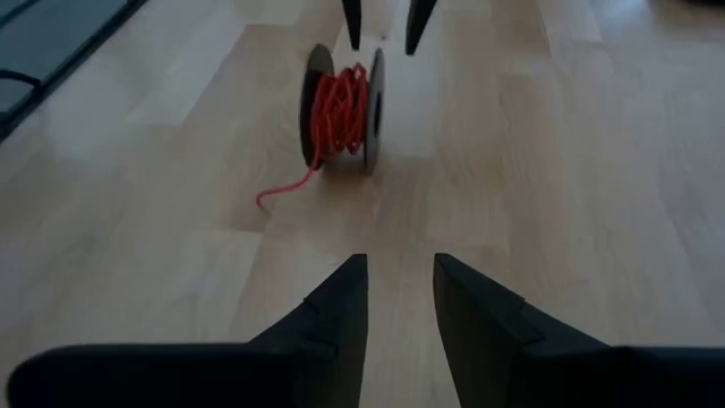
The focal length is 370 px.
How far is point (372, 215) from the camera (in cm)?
20.3
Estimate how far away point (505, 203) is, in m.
0.205
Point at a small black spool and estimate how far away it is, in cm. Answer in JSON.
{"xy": [321, 66], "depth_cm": 19.2}
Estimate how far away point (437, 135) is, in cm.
23.8
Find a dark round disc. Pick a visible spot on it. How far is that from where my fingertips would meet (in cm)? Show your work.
Where the fingertips would meet: pixel (402, 268), depth ≈ 10.9 cm
Dark round disc: pixel (376, 85), depth ≈ 19.0 cm
Ahead = object depth − fingertip depth = 19.0 − 10.9 = 8.1 cm
Right of the fingertips ≈ -0.5 cm
Down from the fingertips ≈ -8.1 cm
Distance = √(ahead² + right² + down²) = √(8.1² + (-0.5)² + (-8.1)²) = 11.5 cm
